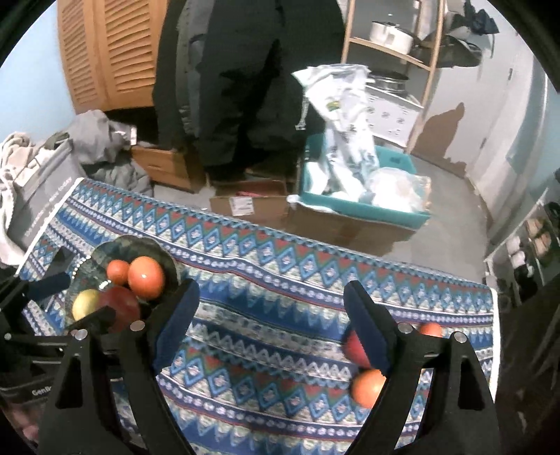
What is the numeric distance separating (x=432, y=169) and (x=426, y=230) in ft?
2.31

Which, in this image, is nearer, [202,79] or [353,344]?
[353,344]

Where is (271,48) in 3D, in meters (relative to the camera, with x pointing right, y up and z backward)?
(0.001, 0.413, -0.378)

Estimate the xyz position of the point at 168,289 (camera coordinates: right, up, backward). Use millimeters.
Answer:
(-156, -97, -293)

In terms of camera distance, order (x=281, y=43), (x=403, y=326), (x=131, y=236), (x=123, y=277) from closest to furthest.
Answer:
(x=403, y=326) → (x=123, y=277) → (x=131, y=236) → (x=281, y=43)

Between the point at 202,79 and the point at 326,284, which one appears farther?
the point at 202,79

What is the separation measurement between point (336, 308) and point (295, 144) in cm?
43.9

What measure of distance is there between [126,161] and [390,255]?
4.016 ft

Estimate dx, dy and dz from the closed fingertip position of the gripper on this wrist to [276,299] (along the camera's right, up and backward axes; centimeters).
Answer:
(0.7, -7.1, -17.5)

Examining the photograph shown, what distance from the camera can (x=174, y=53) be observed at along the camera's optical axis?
1.264ft

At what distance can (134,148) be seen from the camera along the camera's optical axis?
79.7cm

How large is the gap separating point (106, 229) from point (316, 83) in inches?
21.72

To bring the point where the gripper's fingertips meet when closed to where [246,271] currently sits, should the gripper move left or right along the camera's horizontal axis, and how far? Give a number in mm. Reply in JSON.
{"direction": "left", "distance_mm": 36}

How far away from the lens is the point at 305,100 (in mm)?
402

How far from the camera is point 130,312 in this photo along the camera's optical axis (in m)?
0.24

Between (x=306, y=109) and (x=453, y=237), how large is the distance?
109.2cm

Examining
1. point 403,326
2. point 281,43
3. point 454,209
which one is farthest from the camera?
point 454,209

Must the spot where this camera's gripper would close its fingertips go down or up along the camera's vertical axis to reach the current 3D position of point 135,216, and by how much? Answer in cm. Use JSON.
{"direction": "up", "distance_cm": 5.8}

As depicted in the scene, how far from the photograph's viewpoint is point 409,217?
460 mm

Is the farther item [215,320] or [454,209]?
[454,209]

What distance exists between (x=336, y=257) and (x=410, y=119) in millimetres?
549

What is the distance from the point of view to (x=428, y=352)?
5.5 cm

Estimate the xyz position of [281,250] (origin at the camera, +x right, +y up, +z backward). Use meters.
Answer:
(0.017, -0.038, -0.344)

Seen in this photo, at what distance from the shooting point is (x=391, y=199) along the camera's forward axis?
0.48 metres

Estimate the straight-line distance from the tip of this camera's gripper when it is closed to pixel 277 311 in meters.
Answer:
0.19

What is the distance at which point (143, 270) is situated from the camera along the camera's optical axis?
274 mm

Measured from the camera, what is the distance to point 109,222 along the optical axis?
377mm
